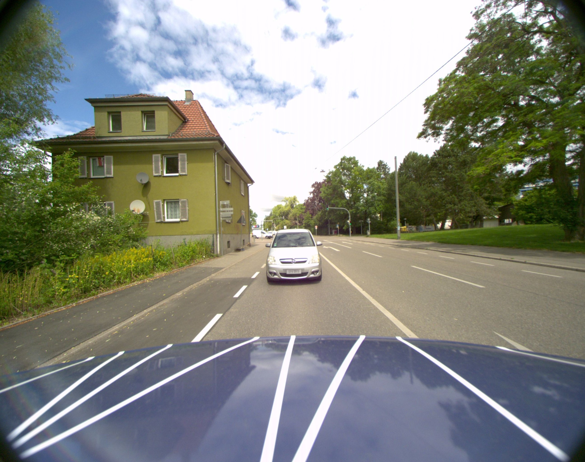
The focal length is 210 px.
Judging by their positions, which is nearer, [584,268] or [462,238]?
[584,268]

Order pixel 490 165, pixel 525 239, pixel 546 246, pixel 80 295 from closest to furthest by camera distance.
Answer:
pixel 80 295 → pixel 490 165 → pixel 546 246 → pixel 525 239

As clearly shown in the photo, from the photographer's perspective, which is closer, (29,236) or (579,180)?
(29,236)

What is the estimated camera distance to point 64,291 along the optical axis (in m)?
4.62

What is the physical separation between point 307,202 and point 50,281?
7063 cm

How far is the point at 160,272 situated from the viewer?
25.1 feet

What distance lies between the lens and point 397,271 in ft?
25.7

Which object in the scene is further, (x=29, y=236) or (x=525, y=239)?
(x=525, y=239)

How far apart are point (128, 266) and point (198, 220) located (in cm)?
596

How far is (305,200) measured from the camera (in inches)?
3097

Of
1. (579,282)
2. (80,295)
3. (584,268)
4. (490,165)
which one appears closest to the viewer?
(80,295)

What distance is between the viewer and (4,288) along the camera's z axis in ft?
12.8

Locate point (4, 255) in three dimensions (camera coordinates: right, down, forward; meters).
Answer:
(-6.83, 0.51, 4.85)

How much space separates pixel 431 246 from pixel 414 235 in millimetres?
12164

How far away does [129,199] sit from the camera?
12197mm

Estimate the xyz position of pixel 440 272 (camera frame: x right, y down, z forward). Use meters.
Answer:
(5.31, 1.43, 7.44)

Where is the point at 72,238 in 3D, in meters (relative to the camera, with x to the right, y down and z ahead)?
(-5.80, 0.13, 5.39)

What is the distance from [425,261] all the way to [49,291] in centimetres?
1302

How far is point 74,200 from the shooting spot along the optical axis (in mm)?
5793

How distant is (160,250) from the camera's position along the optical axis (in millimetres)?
8007

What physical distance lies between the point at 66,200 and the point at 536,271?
15419 mm

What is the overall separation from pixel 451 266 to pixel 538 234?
15.2m

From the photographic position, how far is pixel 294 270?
5.55 meters
